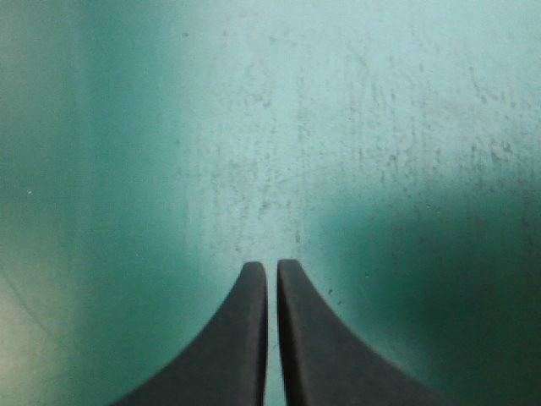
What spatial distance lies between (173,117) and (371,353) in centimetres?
25.2

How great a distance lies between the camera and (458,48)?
0.360 metres

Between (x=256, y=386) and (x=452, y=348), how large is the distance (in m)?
0.295

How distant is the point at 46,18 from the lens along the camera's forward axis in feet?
0.960

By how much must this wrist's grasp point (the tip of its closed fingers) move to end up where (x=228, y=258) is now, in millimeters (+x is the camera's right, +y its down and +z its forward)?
(-28, 21, 169)

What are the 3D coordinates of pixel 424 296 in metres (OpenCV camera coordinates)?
(0.118, 0.086, 0.315)

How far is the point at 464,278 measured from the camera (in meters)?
0.324

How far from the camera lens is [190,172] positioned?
0.964ft

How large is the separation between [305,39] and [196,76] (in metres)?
0.093

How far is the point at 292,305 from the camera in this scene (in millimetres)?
91

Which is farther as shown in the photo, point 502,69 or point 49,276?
point 502,69

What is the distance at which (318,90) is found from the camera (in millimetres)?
326

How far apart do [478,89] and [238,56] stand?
0.672 ft

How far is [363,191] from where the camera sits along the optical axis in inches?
12.58

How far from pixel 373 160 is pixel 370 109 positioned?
4.1cm

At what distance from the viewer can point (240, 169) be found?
30.2 centimetres

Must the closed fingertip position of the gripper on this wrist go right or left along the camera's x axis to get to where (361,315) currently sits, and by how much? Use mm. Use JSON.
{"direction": "right", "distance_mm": 66}

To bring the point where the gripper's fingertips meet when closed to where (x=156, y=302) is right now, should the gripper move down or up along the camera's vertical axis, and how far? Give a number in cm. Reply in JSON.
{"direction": "down", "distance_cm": 4.7}

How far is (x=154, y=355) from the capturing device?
0.269 m

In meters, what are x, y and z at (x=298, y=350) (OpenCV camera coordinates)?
(0.006, 0.030, 0.074)

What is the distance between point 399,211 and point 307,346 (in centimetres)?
26.5

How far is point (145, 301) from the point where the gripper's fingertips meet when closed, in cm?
17.9

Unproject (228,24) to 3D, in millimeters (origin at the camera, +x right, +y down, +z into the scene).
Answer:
(-29, -120, 320)
